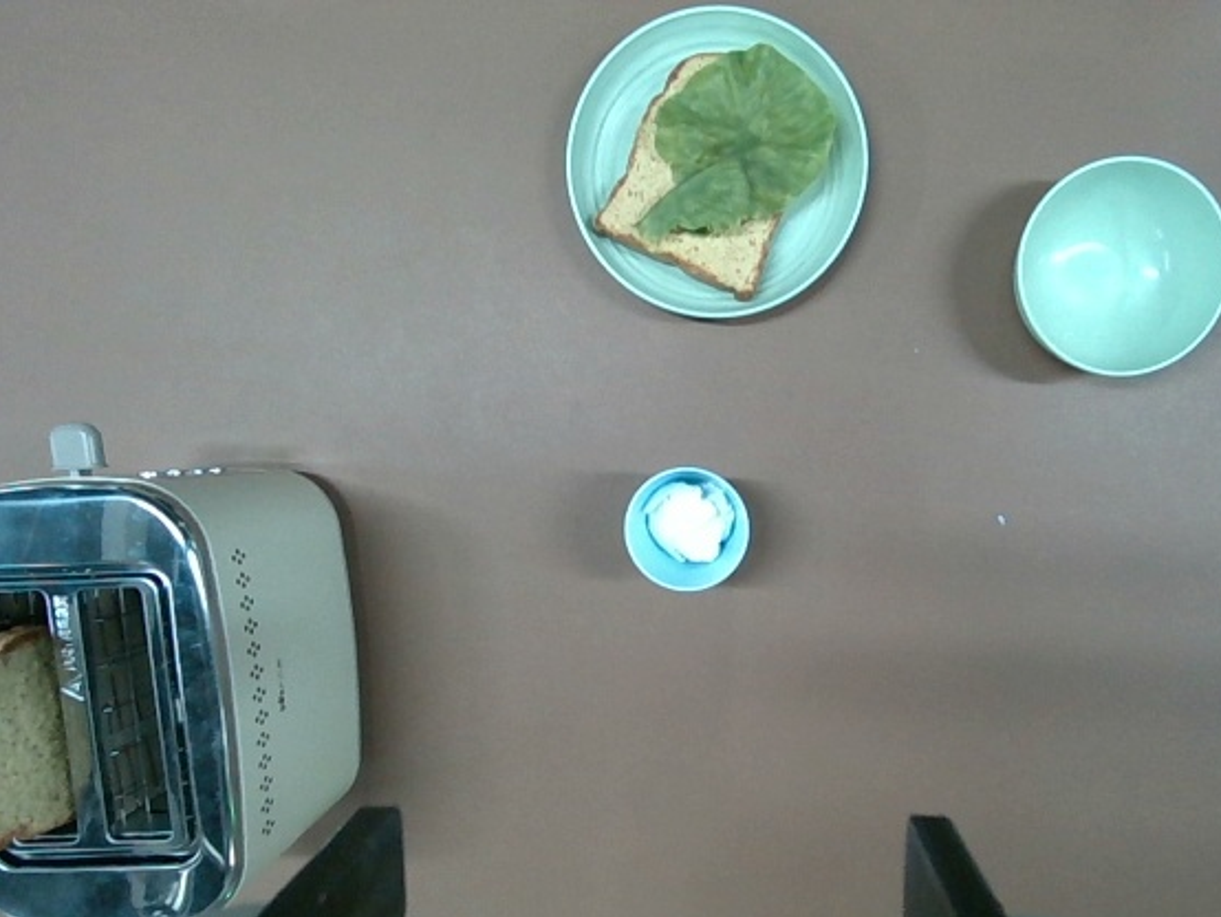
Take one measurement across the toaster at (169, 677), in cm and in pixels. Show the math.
True span ≈ 17.4 cm
Edges: (58, 677), (355, 677)
Apparent span = 355 - 58 = 297 px
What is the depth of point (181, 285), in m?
0.597
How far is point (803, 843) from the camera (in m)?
0.632
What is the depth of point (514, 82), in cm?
57.6
